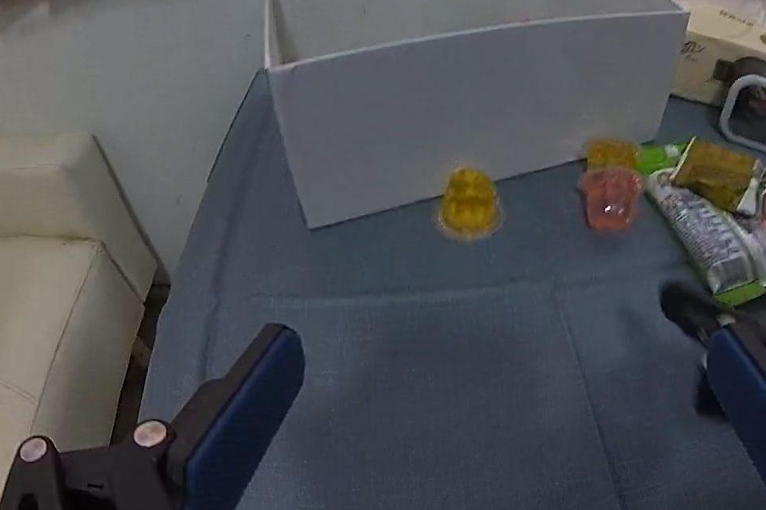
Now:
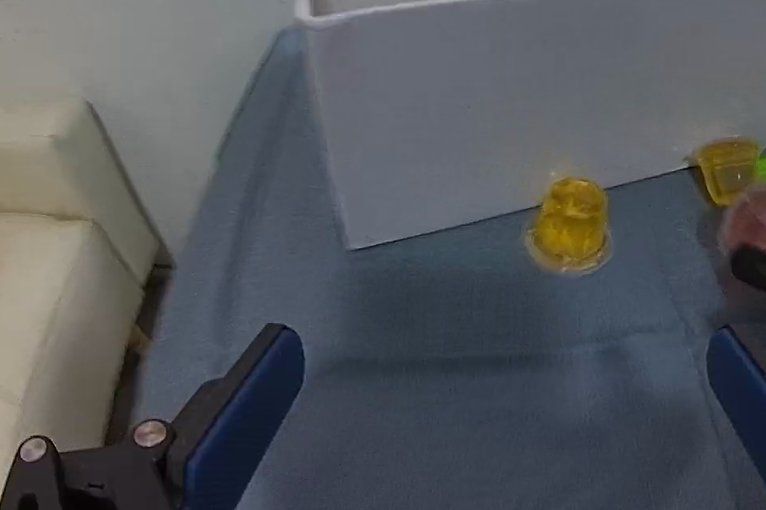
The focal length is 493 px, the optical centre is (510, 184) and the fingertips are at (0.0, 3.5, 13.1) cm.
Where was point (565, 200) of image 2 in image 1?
[461, 186]
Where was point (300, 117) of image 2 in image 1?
[274, 141]
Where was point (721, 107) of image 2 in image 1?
[604, 110]
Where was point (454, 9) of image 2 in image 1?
[388, 53]
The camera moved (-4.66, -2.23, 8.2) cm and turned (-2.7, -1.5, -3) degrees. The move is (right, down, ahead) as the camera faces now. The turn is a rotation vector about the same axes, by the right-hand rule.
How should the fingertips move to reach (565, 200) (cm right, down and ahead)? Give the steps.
Same point in image 1: (461, 186)
Lens distortion: small
Without the rotation = (461, 186) rotated by (2.7, 1.5, 3) degrees = (475, 161)
Shift in x = 475 − 565 = -90 px
Pixels from centre = 475 − 510 = -35 px
Depth = (focal length × move right − pixels from centre × move ahead) ÷ shift = (493 × (-4.66) − (-35) × 8.2) ÷ (-90) = (-2297.38 − (-287)) ÷ (-90) = -2010.38 ÷ (-90) = 22.3 cm
Right of the camera = (x − centre x) × depth ÷ focal length = (565 − 510) × 22.3 ÷ 493 = 2.5 cm
Down from the camera = (y − centre y) × depth ÷ focal length = (200 − 184) × 22.3 ÷ 493 = 0.7 cm
Offset = (right, down, depth) − fingertips = (2.5, 0.7, 22.3) − (0.0, 3.5, 13.1) = (2.5, -2.8, 9.2) cm
Between the fingers? no
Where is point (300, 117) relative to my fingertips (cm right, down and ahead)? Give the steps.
Same point in image 1: (274, 141)
Lens distortion: too large to triangulate
Estimated depth ≈ 29.5 cm
Right of the camera ≈ -13.5 cm
Down from the camera ≈ -4.3 cm
Offset = (right, down, depth) − fingertips = (-13.5, -4.3, 29.5) − (0.0, 3.5, 13.1) = (-13.5, -7.8, 16.4) cm
Between the fingers? no
